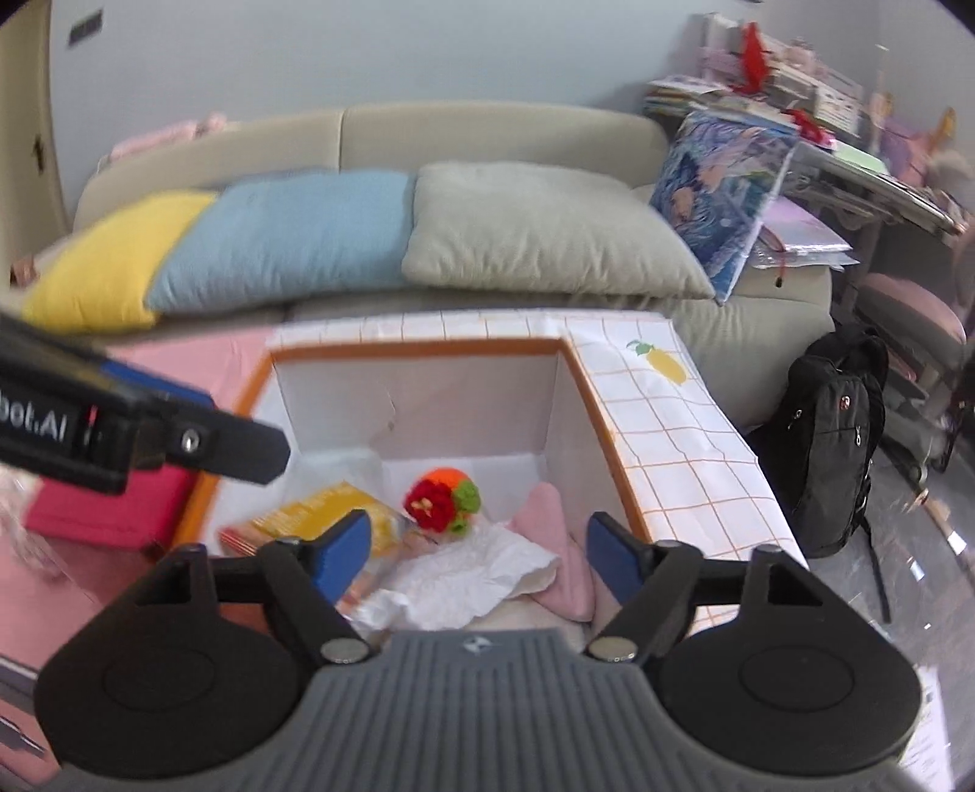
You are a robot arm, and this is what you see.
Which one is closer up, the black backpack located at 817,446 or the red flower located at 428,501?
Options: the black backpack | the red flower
the red flower
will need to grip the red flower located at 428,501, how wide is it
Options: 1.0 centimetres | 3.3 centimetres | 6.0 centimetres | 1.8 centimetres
3.3 centimetres
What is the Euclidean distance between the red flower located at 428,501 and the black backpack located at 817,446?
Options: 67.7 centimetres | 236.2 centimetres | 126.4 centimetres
67.7 centimetres
